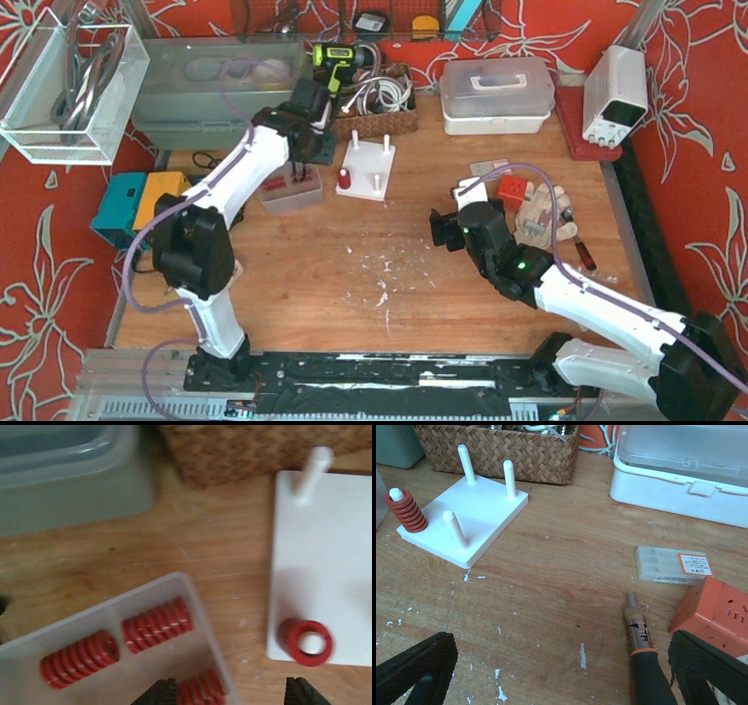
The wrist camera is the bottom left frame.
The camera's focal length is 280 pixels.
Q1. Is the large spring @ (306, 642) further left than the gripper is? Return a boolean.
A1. False

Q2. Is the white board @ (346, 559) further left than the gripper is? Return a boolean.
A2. False

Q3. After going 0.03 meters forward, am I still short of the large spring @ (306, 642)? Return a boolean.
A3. True

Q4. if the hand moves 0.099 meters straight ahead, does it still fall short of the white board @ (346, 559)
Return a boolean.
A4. True

